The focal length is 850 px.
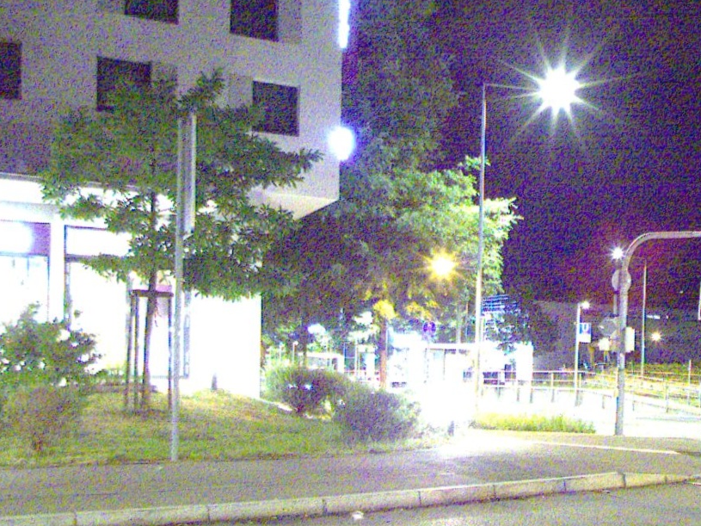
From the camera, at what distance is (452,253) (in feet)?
101

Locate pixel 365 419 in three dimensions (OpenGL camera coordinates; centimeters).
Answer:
(22, -218, -1215)

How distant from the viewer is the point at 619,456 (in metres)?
11.7

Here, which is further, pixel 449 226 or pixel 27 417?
pixel 449 226

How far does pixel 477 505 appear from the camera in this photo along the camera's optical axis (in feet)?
26.5

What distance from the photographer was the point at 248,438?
11459 millimetres

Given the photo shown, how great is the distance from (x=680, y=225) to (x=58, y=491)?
19.3 metres

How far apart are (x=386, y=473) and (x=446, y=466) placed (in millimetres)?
925

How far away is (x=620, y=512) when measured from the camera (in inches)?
303

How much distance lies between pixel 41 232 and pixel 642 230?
14.9 metres

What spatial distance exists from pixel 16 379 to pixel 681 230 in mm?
17443

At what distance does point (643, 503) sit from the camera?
8.41 meters

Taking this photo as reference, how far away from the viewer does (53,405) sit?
9681mm

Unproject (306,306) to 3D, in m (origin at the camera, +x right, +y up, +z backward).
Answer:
(-2.11, -2.12, -42.88)

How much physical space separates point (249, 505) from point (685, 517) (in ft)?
13.5

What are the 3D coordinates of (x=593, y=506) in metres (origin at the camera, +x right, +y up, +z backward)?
(2.43, -2.33, -8.10)

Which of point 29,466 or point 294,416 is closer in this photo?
point 29,466

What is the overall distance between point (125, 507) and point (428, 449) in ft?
15.7

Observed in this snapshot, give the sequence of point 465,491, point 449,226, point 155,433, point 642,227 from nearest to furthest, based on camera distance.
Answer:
point 465,491 → point 155,433 → point 642,227 → point 449,226

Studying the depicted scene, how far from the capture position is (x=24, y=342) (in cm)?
1167

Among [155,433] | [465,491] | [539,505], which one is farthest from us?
[155,433]

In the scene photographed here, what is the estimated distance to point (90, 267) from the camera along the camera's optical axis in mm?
14751

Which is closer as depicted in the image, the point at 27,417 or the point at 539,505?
the point at 539,505
